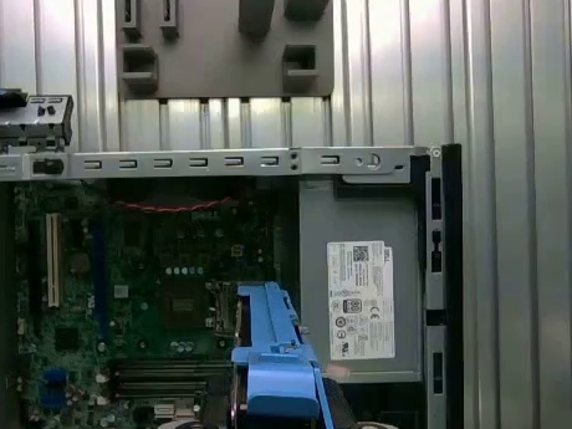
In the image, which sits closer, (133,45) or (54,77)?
(133,45)

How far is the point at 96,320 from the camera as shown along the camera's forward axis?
0.451 metres

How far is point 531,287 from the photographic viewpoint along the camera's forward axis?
0.509 meters

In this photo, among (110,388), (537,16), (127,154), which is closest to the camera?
(127,154)

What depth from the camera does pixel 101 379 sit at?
43.4cm

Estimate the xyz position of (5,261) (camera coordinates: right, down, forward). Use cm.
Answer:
(-25.1, 4.3, 41.9)

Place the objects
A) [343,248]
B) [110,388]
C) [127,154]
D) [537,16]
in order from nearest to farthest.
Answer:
[127,154] < [343,248] < [110,388] < [537,16]

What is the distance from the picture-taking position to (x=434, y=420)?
325 millimetres

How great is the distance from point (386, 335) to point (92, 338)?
27.9 centimetres

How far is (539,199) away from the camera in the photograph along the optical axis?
507 millimetres

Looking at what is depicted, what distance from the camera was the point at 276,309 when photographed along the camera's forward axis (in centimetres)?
21.4

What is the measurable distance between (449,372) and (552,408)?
0.875 feet

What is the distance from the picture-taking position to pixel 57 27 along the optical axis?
1.504 feet

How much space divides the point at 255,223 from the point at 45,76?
25.1 centimetres

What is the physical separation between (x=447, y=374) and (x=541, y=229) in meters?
0.253

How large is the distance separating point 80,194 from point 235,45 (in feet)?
0.674

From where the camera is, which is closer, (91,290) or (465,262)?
(91,290)

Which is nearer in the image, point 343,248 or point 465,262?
point 343,248

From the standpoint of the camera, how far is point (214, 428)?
0.112 metres

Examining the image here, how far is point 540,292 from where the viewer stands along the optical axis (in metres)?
0.510

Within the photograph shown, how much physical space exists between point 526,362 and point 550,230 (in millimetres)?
134

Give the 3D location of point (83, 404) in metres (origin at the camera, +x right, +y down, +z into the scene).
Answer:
(-0.191, 0.181, 0.451)

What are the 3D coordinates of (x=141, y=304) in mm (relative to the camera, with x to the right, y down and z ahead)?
(-137, 84, 455)
